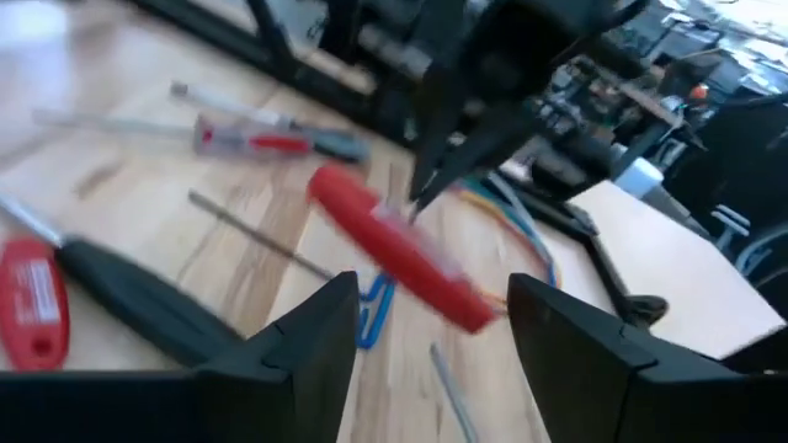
<question>How far forward must the end effector still travel before its fingertips come level with the shaft at pixel <206, 204>?</question>
<answer>18.7 centimeters.</answer>
<question>how far the red handle at pixel <395, 244> from gripper fingers</question>
<answer>1.9 centimeters.</answer>
<question>Tell me which way, left or right, the TCP should go for the shaft at pixel <206, 204>.</question>
<answer>Left.</answer>
<question>How far must I push the gripper forward so the fingertips line up with the ribbed black handle at pixel <143, 300>?</question>
<answer>7.8 centimeters.</answer>
<question>Gripper-to-ribbed black handle at pixel <143, 300> alignment offset, please.</question>
<answer>Left: 14.1 centimeters / down: 5.2 centimeters.</answer>
